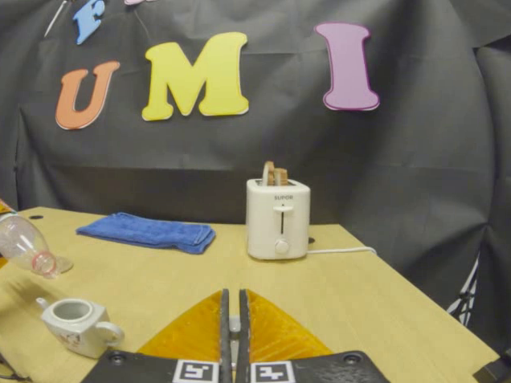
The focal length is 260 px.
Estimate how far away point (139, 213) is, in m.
0.786
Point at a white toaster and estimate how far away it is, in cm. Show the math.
Location: (277, 202)
Edge pixels: (246, 218), (308, 218)
Apparent size = 308 - 246 = 62 px
Physical size ≈ 12.3 cm
Distance = focal length · physical size / apparent size = 260 · 12.3 / 62 = 51.6 cm
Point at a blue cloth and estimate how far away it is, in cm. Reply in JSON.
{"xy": [124, 228], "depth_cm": 61.5}
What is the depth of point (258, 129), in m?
0.691
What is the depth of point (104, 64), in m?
0.819
